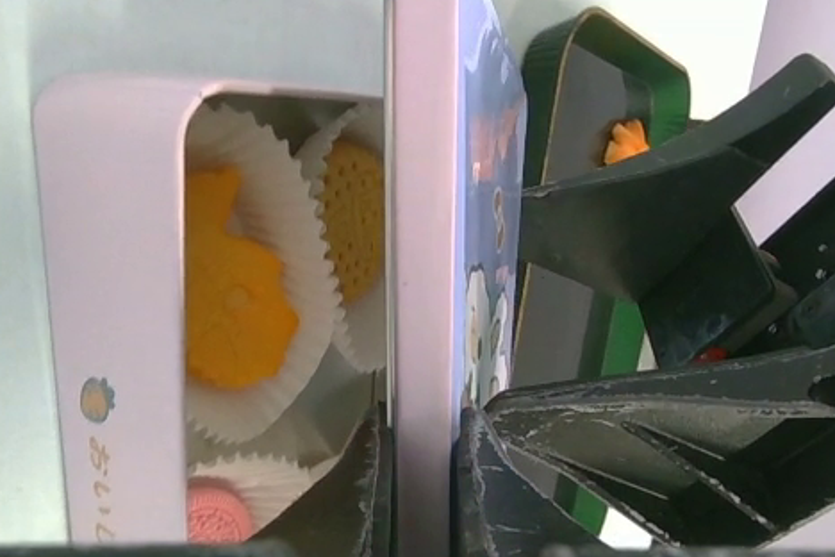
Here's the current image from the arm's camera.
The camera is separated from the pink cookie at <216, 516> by 20.2 cm.
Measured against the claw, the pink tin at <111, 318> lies left.
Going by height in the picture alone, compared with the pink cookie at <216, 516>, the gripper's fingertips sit higher.
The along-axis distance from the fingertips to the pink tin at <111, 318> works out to 1.4 cm.
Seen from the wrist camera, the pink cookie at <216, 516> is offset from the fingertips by 6.2 cm left.
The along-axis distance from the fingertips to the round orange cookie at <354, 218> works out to 8.2 cm.
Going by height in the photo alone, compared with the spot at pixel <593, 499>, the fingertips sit higher.
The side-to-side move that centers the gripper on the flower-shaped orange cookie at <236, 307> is 4.8 cm left.
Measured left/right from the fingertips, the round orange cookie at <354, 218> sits 2.3 cm left.
